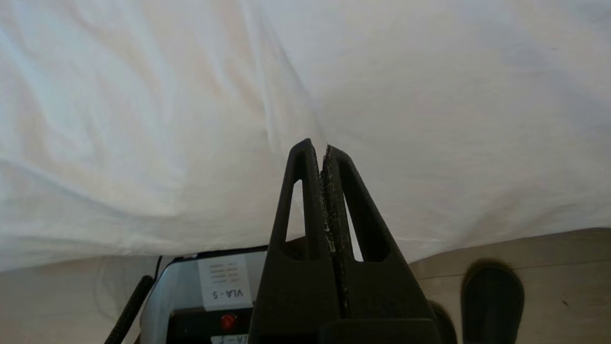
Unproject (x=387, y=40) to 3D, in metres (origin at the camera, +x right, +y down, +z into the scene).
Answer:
(0.049, -0.079, 0.208)

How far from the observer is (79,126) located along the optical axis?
1.035ft

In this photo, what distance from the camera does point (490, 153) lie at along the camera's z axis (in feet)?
0.720

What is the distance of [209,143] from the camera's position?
282 millimetres

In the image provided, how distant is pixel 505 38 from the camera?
0.626 ft

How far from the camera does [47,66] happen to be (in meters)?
0.315

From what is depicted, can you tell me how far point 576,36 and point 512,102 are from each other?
4.3cm

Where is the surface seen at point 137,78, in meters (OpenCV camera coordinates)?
(-0.145, -0.080, 0.290)

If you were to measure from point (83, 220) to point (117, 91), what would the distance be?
0.155 metres

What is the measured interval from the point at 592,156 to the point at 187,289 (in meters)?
0.675

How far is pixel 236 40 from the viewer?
0.846 ft

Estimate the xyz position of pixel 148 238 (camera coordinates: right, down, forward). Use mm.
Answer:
(-174, 74, 374)

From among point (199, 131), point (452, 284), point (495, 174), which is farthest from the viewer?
point (452, 284)

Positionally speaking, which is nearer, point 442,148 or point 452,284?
point 442,148

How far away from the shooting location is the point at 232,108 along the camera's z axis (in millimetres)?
266

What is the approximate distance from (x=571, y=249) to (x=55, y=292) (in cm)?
137.0

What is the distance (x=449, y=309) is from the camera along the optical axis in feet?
2.633

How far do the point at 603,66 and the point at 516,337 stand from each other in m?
0.761

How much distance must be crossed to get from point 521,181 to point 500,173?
1.7 cm

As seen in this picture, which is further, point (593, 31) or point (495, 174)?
point (495, 174)

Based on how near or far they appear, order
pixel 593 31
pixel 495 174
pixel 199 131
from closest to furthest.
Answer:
pixel 593 31
pixel 495 174
pixel 199 131

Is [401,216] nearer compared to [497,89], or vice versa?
[497,89]

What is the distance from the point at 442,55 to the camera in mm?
202
